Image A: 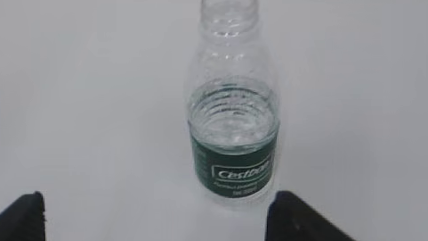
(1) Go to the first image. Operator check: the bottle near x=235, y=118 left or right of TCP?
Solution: Right
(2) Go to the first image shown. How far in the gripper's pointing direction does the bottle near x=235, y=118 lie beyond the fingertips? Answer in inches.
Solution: 5.4 in
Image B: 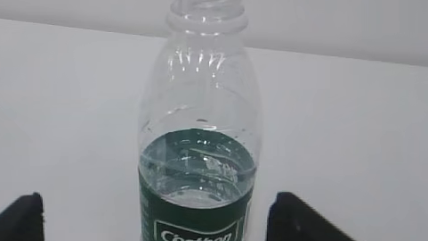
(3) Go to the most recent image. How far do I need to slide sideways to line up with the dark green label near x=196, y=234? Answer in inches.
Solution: Right: 0.9 in
